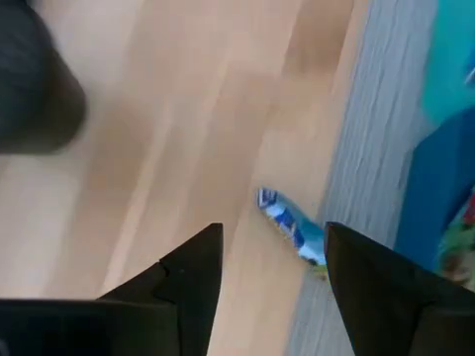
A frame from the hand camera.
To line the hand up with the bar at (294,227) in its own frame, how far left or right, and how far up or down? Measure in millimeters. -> right: 37 mm, down: 70 mm
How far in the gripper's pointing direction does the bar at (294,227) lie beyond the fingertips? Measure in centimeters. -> 13.7 cm
